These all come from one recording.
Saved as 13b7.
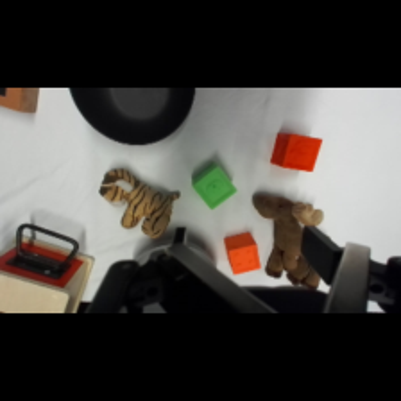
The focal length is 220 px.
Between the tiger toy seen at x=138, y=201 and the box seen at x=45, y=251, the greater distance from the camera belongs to the box.
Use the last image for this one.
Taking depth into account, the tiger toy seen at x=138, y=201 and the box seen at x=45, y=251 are nine inches apart.
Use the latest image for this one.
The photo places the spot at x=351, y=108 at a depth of fifteen inches.
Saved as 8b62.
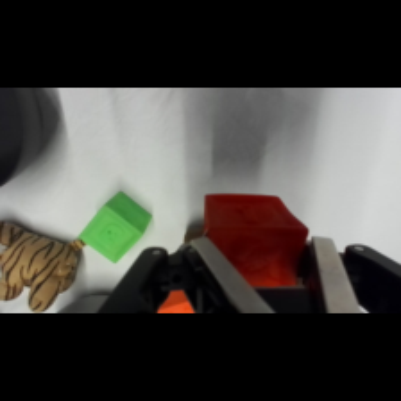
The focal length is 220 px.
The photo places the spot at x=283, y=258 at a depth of five inches.
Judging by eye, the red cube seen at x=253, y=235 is five inches from the camera.
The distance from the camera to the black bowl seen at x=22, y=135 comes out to eight inches.
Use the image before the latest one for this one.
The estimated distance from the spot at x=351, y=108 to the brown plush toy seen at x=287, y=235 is ten inches.
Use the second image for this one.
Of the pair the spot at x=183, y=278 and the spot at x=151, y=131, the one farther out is the spot at x=151, y=131.
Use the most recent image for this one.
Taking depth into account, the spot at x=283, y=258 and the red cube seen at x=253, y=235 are one inch apart.
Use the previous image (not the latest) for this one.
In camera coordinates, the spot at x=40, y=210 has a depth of sixteen inches.
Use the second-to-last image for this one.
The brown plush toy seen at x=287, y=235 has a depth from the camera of sixteen inches.
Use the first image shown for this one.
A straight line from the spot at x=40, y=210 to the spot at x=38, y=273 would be four inches long.
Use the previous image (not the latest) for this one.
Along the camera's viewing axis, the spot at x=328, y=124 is fifteen inches out.
